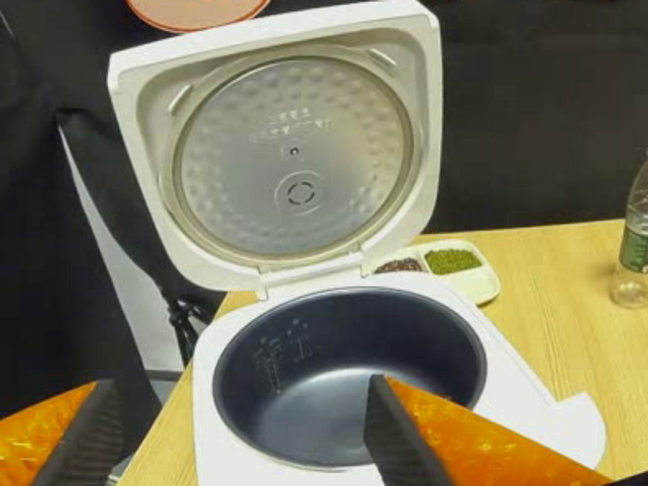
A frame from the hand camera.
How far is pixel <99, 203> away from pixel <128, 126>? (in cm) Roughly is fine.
76 centimeters

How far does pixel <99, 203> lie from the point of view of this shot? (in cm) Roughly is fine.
102 centimeters

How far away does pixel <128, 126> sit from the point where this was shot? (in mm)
334 millimeters

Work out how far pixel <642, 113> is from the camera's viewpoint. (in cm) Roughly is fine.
65 centimeters

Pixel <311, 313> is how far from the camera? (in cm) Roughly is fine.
48 centimeters

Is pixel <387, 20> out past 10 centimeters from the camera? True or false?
True

